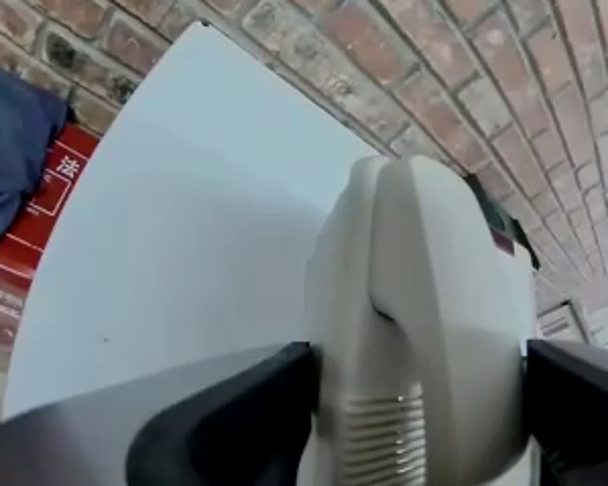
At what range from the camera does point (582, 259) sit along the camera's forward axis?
863mm

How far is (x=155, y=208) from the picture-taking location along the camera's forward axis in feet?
0.664

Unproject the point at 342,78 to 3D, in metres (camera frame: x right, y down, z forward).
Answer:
(0.036, -0.192, 0.331)

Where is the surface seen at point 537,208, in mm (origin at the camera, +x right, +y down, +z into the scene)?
(524, -67, 559)

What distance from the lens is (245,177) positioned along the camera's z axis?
10.25 inches

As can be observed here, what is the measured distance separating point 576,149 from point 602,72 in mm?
177

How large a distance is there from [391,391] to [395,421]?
11 mm

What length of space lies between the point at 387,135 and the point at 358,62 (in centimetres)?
11.9

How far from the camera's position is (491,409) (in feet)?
0.254

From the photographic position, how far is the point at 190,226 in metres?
0.215

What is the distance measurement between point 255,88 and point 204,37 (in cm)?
7.1

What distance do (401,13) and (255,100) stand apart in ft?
0.589

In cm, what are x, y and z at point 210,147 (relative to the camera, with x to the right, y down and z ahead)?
(-7.6, -7.3, 24.6)

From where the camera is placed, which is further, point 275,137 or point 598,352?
point 275,137

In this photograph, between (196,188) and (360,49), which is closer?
(196,188)

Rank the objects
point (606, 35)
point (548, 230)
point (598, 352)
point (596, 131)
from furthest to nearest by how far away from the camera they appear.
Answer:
1. point (548, 230)
2. point (596, 131)
3. point (606, 35)
4. point (598, 352)

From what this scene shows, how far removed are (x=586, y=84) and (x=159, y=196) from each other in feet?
1.820

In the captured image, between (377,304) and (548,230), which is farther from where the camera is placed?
(548,230)

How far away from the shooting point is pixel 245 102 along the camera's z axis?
28.6 centimetres

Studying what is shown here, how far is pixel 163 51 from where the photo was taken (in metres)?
0.311

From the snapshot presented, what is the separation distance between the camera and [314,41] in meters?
0.296

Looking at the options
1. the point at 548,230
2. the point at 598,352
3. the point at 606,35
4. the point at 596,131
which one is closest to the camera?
the point at 598,352

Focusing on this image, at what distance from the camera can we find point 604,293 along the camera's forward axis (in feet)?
4.799
